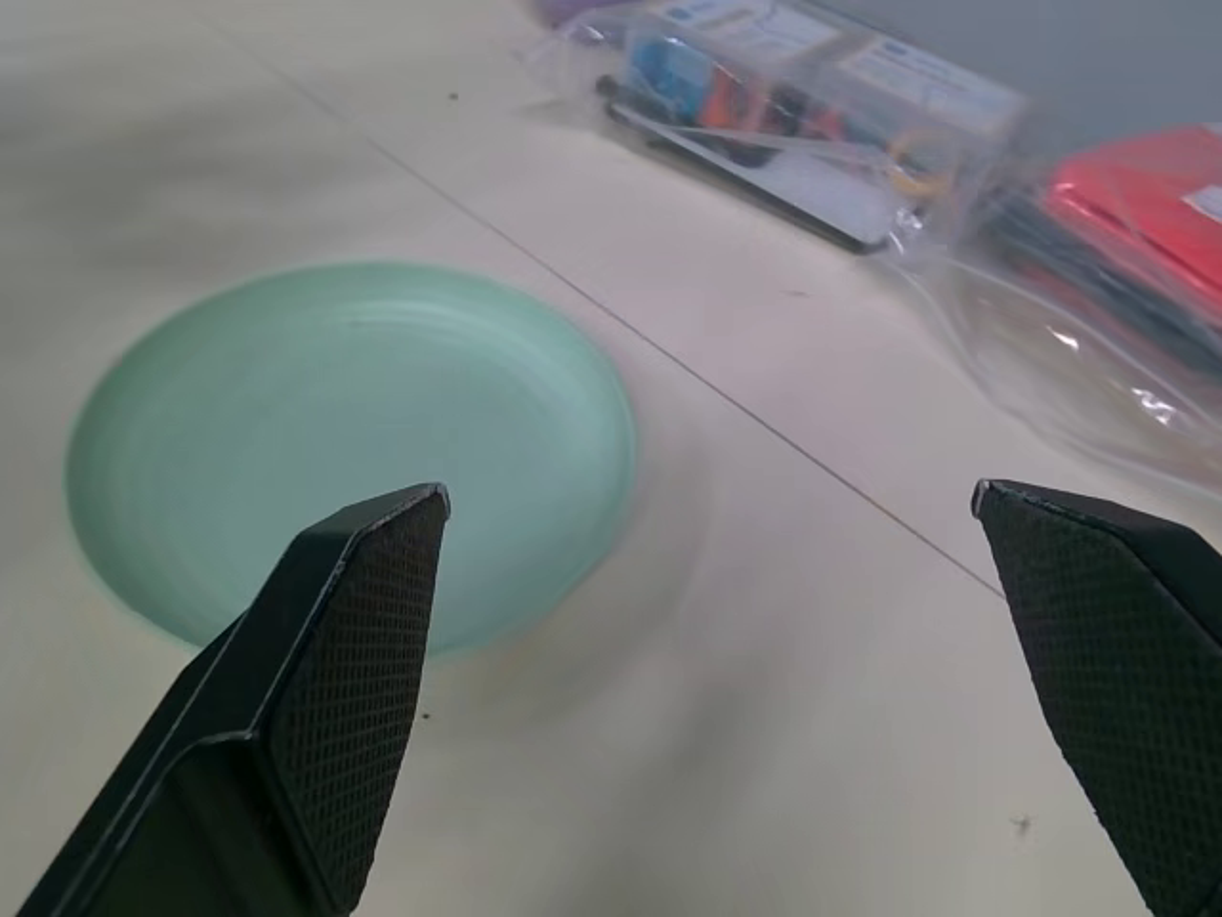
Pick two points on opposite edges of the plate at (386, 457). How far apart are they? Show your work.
Real size ≈ 20.1 cm
Endpoints: (68, 445), (635, 468)
Size in pixels = √((635 - 68)² + (468 - 445)²) = 567 px
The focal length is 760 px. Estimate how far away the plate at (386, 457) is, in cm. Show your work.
Distance from the camera = focal length × real size / size in pixels = 760 × 20.1 / 567 = 26.9 cm
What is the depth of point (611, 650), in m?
0.256
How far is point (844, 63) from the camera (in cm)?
50.3
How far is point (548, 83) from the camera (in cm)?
53.6
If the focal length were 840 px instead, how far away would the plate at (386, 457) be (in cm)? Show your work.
Distance from the camera = focal length × real size / size in pixels = 840 × 20.1 / 567 = 29.8 cm
